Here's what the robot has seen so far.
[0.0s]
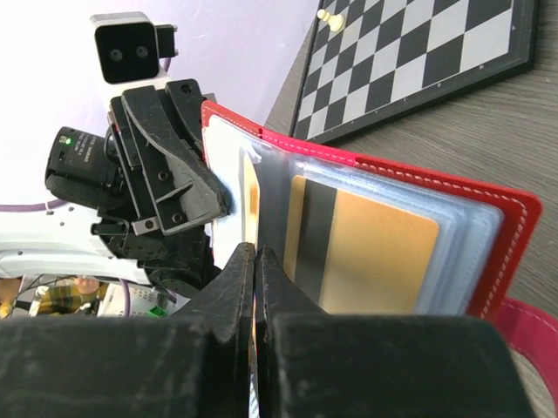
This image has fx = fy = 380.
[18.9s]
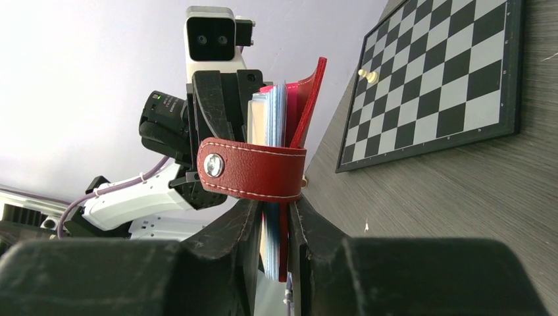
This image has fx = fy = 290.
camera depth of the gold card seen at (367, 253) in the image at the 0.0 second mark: 12 cm.
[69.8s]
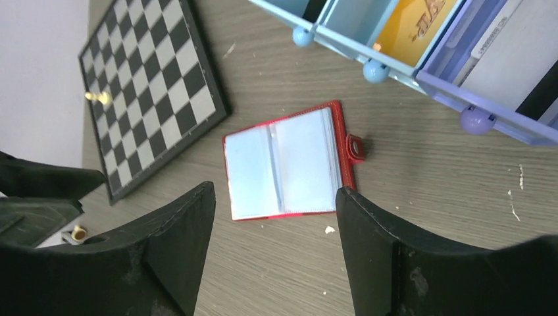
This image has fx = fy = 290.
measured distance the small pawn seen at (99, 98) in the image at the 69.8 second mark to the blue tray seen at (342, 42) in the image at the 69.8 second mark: 46 cm.
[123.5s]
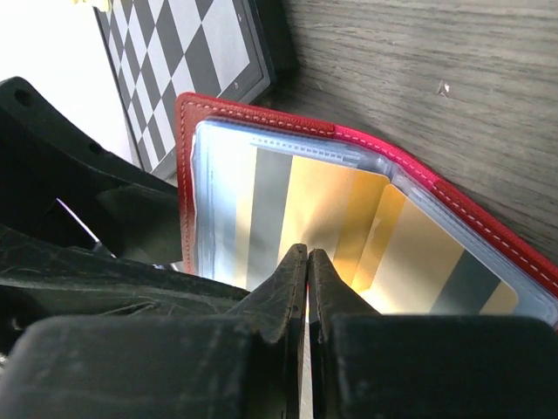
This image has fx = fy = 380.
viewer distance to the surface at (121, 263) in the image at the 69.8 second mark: 6 cm.
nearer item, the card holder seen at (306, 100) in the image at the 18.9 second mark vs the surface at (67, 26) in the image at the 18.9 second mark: The card holder seen at (306, 100) in the image at the 18.9 second mark.
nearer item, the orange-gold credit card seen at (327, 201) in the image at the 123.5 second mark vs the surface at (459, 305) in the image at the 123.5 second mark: The surface at (459, 305) in the image at the 123.5 second mark.
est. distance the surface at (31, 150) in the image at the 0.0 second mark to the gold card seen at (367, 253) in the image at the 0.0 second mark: 70 cm.
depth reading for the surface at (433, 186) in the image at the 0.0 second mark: 11 cm.
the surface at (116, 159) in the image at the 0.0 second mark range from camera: 31 cm.
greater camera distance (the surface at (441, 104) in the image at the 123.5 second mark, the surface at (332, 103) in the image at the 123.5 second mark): The surface at (332, 103) in the image at the 123.5 second mark.
